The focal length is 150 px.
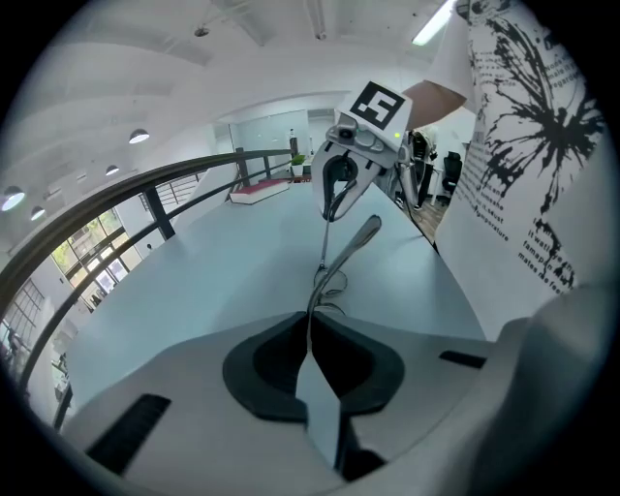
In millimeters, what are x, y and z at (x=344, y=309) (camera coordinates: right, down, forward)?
(47, 85, 178)

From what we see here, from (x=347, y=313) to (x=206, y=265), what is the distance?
0.955 feet

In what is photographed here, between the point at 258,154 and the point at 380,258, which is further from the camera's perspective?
the point at 258,154

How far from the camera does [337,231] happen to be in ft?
1.147

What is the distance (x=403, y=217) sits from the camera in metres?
0.386

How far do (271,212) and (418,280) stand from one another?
45.9 centimetres

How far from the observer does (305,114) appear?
12.913 ft

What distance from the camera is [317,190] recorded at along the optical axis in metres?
0.201

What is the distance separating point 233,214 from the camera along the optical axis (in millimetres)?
528

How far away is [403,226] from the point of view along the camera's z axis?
34.2cm

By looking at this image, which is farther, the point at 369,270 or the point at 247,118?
the point at 247,118

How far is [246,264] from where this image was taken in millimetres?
270

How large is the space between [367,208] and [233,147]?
18.099ft

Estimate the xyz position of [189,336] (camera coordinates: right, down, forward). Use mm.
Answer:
(-162, 126, 146)

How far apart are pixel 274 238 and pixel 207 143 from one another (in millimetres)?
5063

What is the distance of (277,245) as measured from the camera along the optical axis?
31.8 cm

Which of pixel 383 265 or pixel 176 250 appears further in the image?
pixel 176 250

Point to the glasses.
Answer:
(356, 243)
